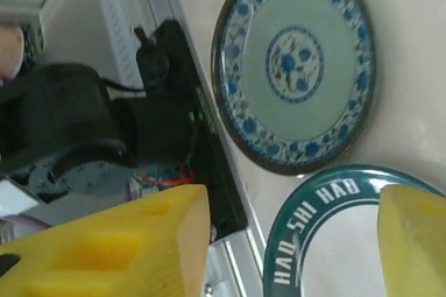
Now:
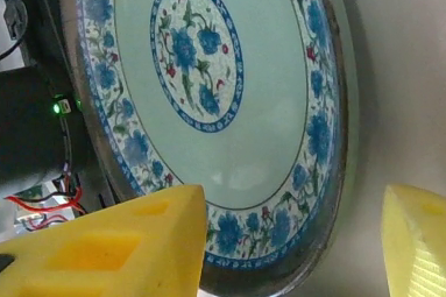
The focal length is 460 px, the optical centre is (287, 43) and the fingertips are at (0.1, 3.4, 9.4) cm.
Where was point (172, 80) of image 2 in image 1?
[279, 81]
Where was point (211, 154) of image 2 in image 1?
[298, 115]
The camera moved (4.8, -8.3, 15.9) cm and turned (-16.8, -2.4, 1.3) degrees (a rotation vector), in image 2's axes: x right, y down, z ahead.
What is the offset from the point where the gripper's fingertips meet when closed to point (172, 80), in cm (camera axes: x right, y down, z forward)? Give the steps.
Match in image 1: (279, 81)
Lens distortion: small
Corrected for the turn = (279, 81) rotated by (16.8, 2.4, -1.3) degrees = (298, -55)
Parallax in y = -55 - 80 = -135 px
Pixels from centre = -55 - 43 = -98 px
Depth = (focal length · move down - pixels from centre · move ahead) / parallax = (460 · (-8.3) - (-98) · 15.9) / (-135) = (-3818 - (-1558.2)) / (-135) = -2259.8 / (-135) = 16.7 cm
Right of the camera = (x - centre x) · depth / focal length = (172 - 287) · 16.7 / 460 = -4.2 cm
Down from the camera = (y - centre y) · depth / focal length = (80 - 43) · 16.7 / 460 = 1.3 cm
From the fingertips = (right, down, depth) - fingertips = (-4.2, 1.3, 16.7) - (0.1, 3.4, 9.4) = (-4.3, -2.1, 7.3) cm
Is that point where the fingertips would close? no
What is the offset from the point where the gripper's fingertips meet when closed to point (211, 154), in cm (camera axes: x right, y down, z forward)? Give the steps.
Match in image 1: (298, 115)
Lens distortion: small
Corrected for the turn = (298, 115) rotated by (16.8, 2.4, -1.3) degrees = (317, -21)
Parallax in y = -21 - 154 = -175 px
Pixels from centre = -21 - 43 = -64 px
Depth = (focal length · move down - pixels from centre · move ahead) / parallax = (460 · (-8.3) - (-64) · 15.9) / (-175) = (-3818 - (-1017.6)) / (-175) = -2800.4 / (-175) = 16.0 cm
Right of the camera = (x - centre x) · depth / focal length = (211 - 287) · 16.0 / 460 = -2.6 cm
Down from the camera = (y - centre y) · depth / focal length = (154 - 43) · 16.0 / 460 = 3.9 cm
From the fingertips = (right, down, depth) - fingertips = (-2.6, 3.9, 16.0) - (0.1, 3.4, 9.4) = (-2.7, 0.5, 6.6) cm
Is that point where the fingertips would close? no
